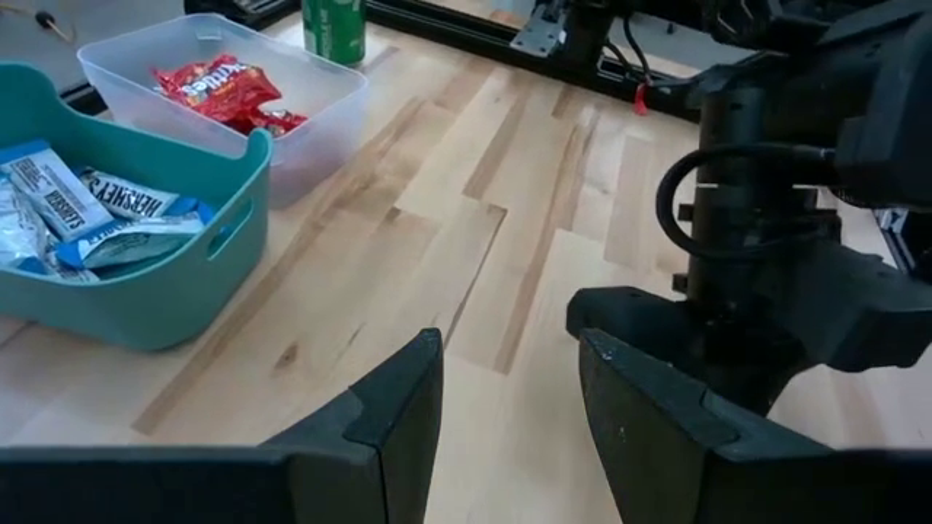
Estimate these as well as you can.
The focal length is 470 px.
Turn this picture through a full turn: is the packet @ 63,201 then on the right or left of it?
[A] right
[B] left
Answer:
B
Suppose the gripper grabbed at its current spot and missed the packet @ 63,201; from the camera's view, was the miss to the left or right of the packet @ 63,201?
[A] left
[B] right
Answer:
B
